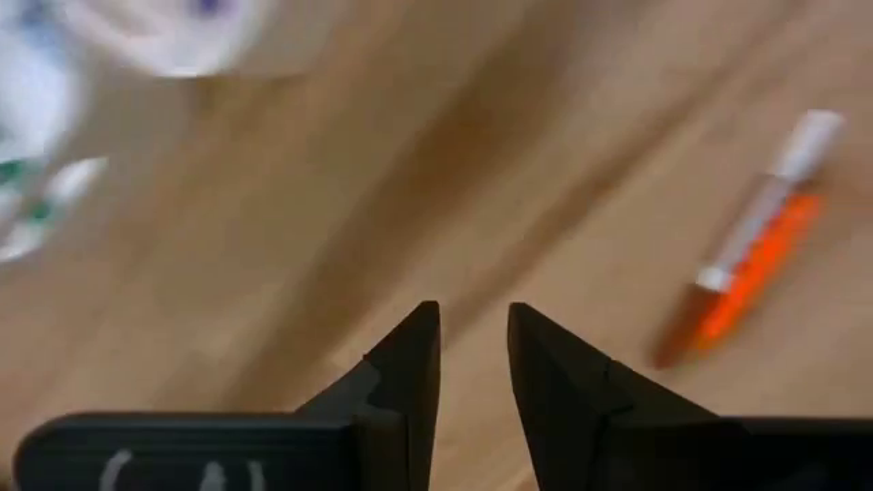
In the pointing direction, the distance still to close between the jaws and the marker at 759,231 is 108 millimetres.
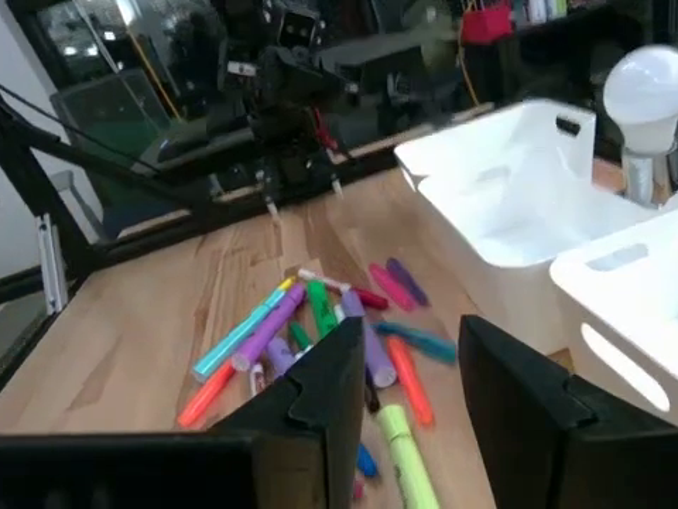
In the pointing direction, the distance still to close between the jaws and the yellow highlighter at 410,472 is 96 millimetres.
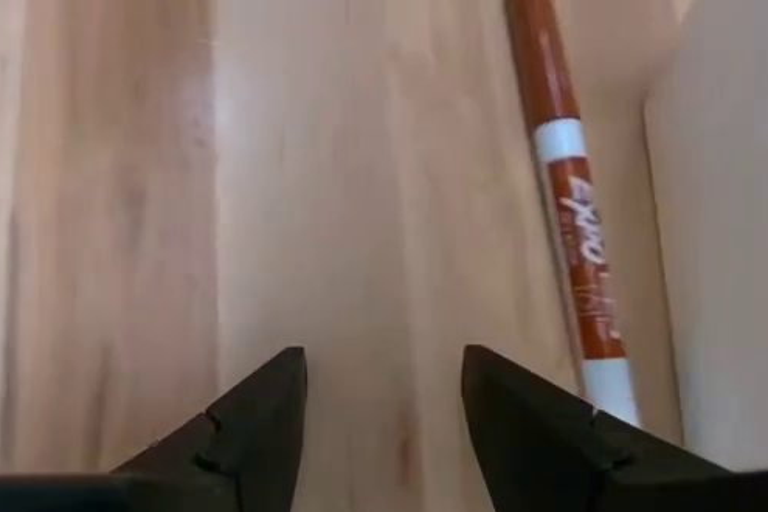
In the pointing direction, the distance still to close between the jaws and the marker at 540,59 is 40 millimetres.
